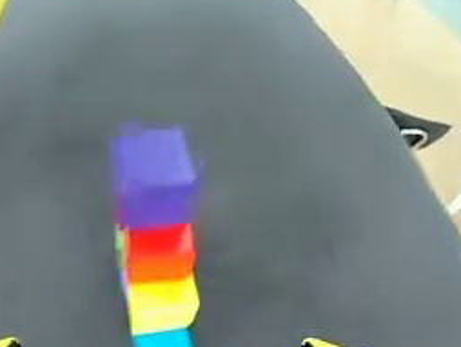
width of the purple cube (mm) = 32
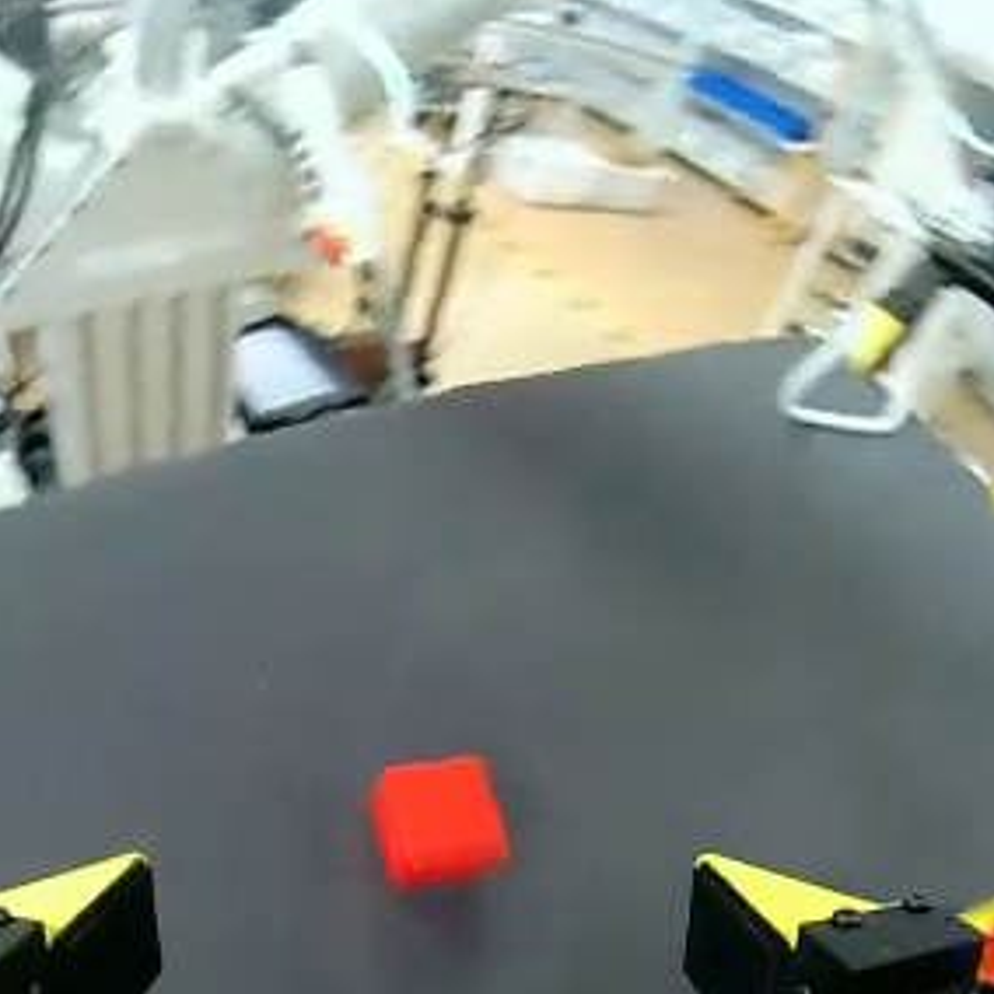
width of the red cube at pixel x=439, y=817 (mm) = 36
